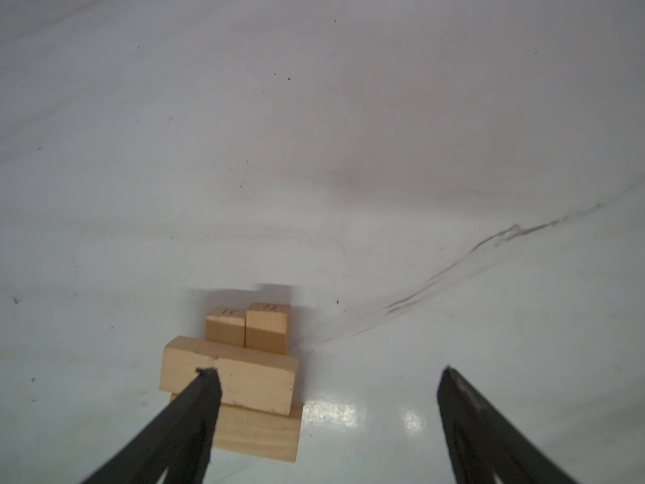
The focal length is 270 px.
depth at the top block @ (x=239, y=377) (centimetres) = 15.3
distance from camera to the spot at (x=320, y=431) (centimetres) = 18.4
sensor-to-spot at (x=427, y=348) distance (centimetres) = 17.4
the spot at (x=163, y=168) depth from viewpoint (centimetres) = 17.6
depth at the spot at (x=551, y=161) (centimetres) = 15.9
